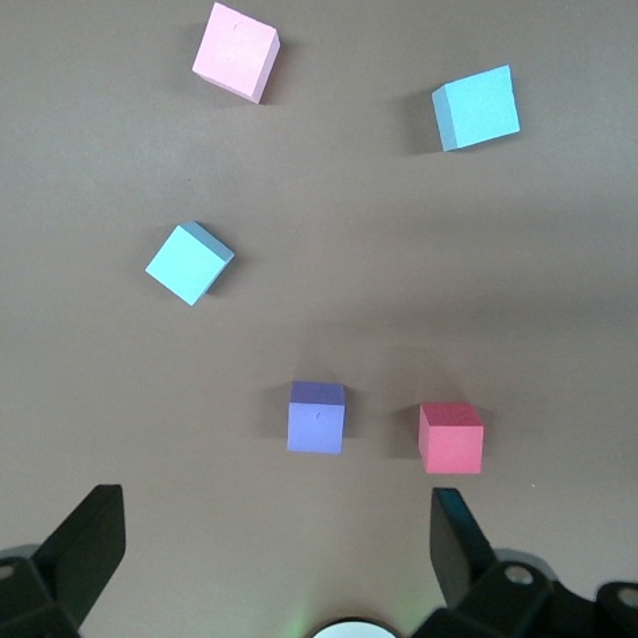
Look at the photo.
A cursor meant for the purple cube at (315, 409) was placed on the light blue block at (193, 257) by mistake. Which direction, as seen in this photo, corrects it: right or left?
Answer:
right
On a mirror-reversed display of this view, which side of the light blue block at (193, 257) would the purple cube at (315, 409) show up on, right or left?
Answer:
left
